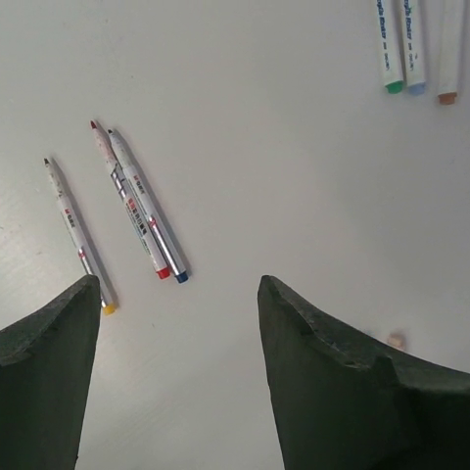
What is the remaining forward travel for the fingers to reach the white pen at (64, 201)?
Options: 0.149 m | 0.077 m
0.149 m
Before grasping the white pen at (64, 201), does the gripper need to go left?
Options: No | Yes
Yes
